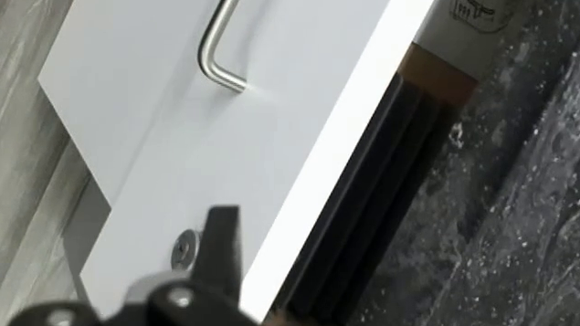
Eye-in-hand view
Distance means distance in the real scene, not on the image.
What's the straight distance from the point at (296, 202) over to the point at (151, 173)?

Roughly 15.1 centimeters in a straight line.

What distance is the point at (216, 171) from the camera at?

Roughly 34.9 centimeters from the viewpoint.

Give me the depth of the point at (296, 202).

The depth is 29.2 centimeters.

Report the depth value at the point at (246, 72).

Maybe 36.2 centimeters.

